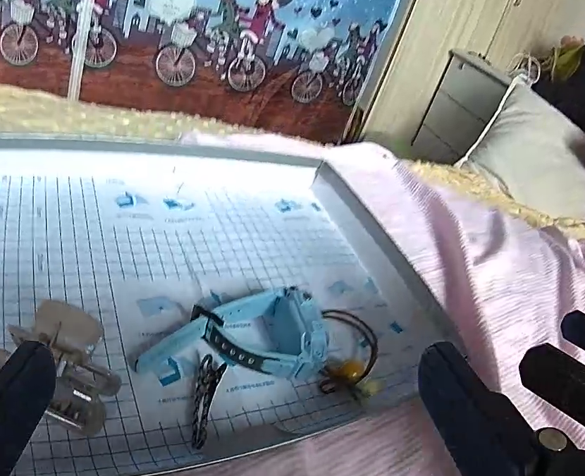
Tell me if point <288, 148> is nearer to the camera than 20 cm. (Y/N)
N
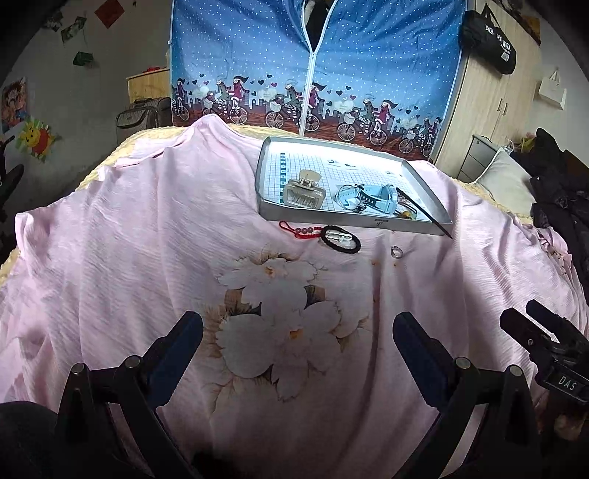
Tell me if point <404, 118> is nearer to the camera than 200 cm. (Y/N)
Y
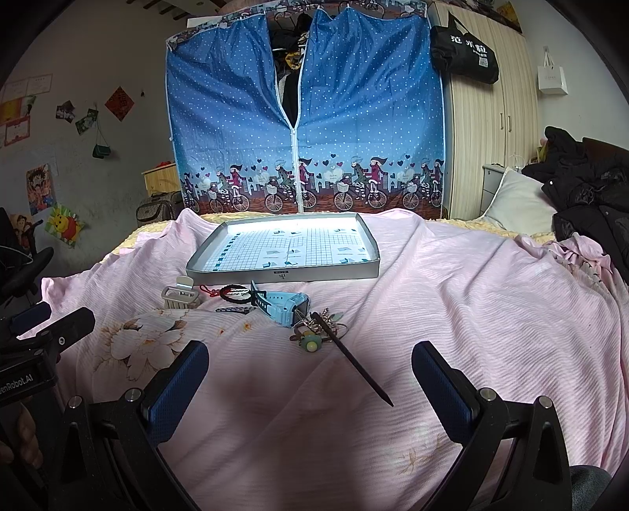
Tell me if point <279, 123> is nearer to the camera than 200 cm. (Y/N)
Y
